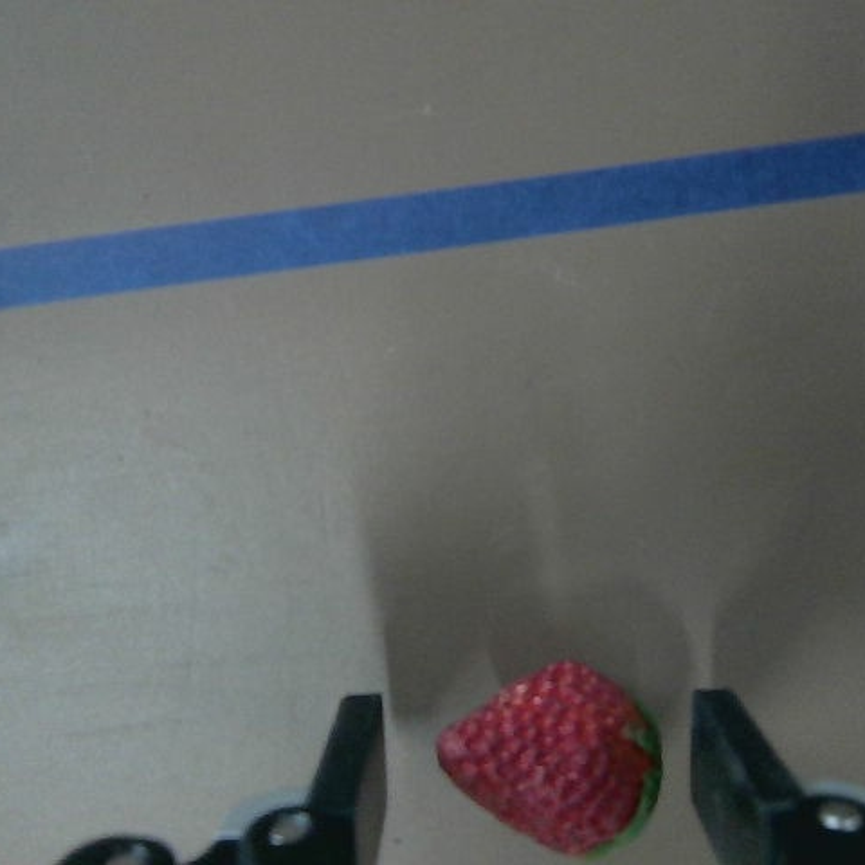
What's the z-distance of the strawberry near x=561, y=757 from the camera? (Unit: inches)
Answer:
The strawberry near x=561, y=757 sits about 5.7 inches away.
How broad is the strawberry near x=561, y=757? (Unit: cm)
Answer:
Just about 3.4 centimeters.
